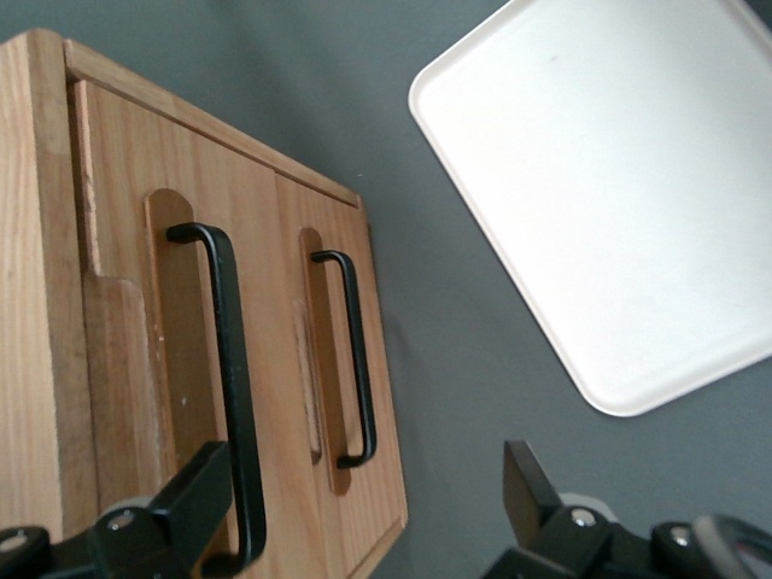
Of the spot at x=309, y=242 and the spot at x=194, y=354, the spot at x=309, y=242 is lower.
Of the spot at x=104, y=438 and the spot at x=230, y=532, the spot at x=104, y=438 is higher.
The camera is 447 millimetres above the table.
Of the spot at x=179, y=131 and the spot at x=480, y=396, the spot at x=179, y=131 is higher.
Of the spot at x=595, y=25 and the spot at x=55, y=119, the spot at x=55, y=119 is higher.
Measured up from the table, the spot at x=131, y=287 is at 294 millimetres.
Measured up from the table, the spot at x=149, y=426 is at 293 millimetres.
